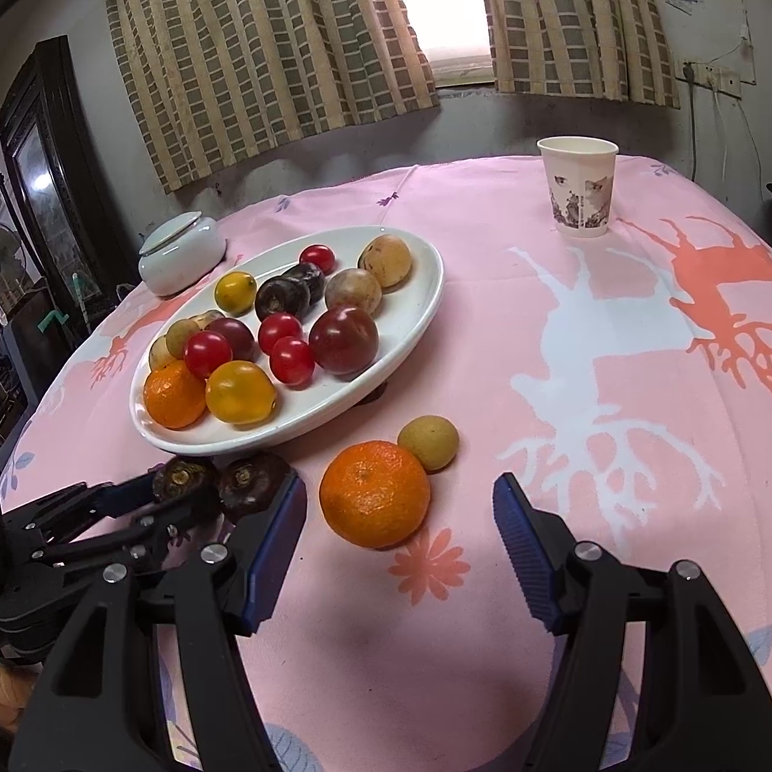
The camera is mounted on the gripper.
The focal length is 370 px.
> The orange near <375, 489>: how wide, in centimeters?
My estimate is 4 cm.
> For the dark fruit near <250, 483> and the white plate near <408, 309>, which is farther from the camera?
The white plate, it's more distant.
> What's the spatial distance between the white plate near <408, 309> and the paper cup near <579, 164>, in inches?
About 7 in.
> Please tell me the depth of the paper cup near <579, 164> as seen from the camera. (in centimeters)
The paper cup near <579, 164> sits about 23 cm away.
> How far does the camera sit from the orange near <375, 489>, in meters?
It's 0.14 m away.
